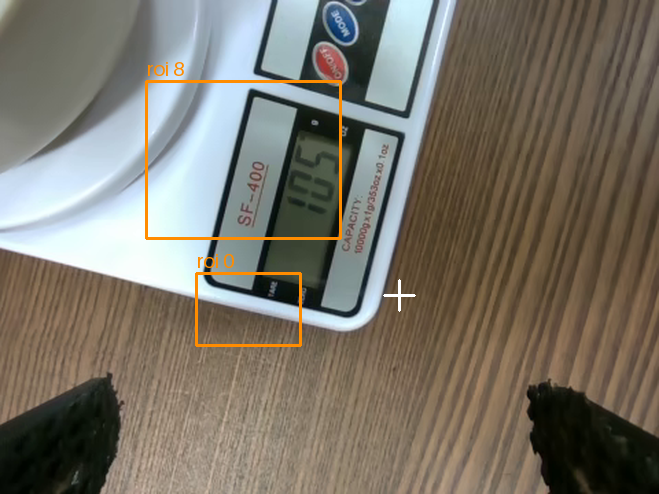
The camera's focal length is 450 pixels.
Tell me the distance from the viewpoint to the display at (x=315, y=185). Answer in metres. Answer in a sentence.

From the lens, the display at (x=315, y=185) is about 0.154 m away.

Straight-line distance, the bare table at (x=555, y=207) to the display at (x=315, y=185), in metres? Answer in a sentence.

A string stretched from the bare table at (x=555, y=207) to the display at (x=315, y=185) would measure 0.094 m.

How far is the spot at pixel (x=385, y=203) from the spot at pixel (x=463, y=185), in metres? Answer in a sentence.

The spot at pixel (x=385, y=203) and the spot at pixel (x=463, y=185) are 0.036 m apart.

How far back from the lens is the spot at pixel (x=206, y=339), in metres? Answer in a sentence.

Relative to the camera, the spot at pixel (x=206, y=339) sits at a depth of 0.175 m.

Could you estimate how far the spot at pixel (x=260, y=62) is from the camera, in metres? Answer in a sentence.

The scene depth at the spot at pixel (x=260, y=62) is 0.150 m.

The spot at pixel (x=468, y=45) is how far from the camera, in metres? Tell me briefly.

The spot at pixel (x=468, y=45) sits 0.169 m from the camera.

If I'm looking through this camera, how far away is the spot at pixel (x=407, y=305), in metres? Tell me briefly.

The spot at pixel (x=407, y=305) sits 0.174 m from the camera.

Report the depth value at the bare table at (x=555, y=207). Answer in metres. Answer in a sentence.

Judging by eye, the bare table at (x=555, y=207) is 0.171 m from the camera.

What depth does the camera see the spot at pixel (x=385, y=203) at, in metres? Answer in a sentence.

In this image, the depth of the spot at pixel (x=385, y=203) is roughly 0.157 m.

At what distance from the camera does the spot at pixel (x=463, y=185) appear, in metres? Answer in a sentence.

From the lens, the spot at pixel (x=463, y=185) is about 0.171 m away.

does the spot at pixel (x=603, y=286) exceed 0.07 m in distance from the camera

Yes

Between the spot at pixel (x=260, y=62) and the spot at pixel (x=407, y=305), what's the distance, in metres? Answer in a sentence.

The 3D distance between the spot at pixel (x=260, y=62) and the spot at pixel (x=407, y=305) comes to 0.103 m.

